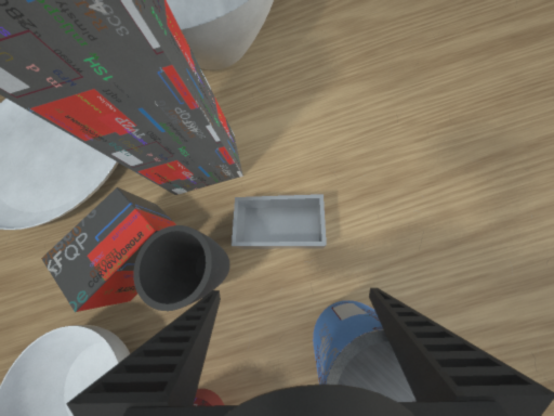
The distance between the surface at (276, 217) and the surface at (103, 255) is 17.0 centimetres.
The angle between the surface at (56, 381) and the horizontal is 40 degrees.
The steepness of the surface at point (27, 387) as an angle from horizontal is 61 degrees.
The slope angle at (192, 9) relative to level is 48 degrees.
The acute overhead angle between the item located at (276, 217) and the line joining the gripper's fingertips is 1 degree.
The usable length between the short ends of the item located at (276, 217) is 8.6 centimetres.
